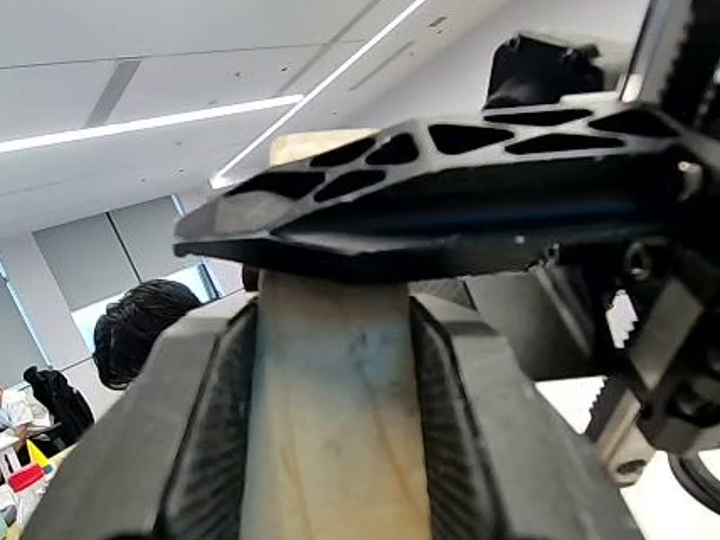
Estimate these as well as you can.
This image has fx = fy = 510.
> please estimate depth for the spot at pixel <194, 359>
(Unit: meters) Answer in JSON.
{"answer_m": 0.072}
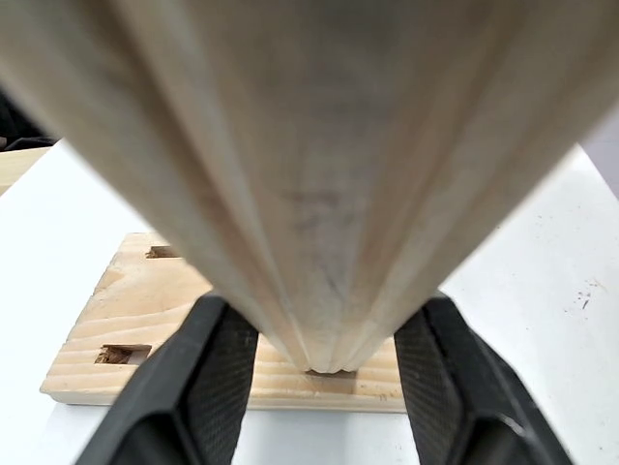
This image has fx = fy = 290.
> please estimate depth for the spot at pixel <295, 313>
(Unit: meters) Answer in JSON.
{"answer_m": 0.065}
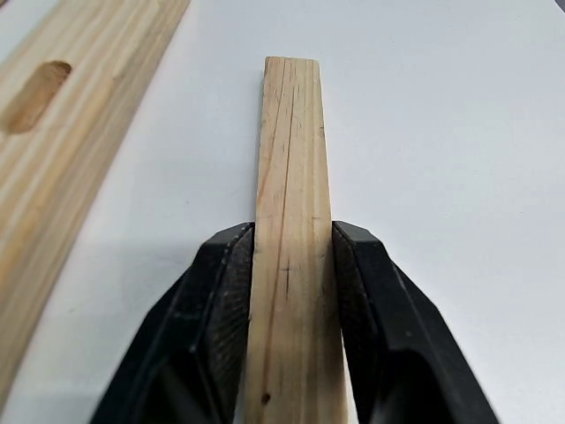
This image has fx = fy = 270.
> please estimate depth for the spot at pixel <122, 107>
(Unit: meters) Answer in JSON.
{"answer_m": 0.121}
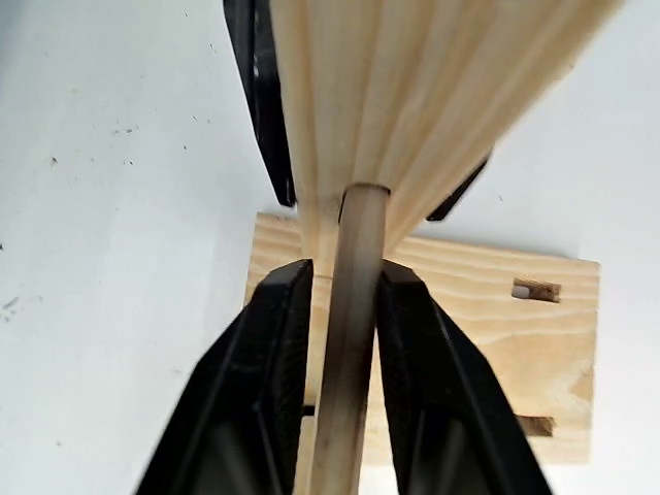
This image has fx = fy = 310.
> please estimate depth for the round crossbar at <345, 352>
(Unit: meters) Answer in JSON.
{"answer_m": 0.084}
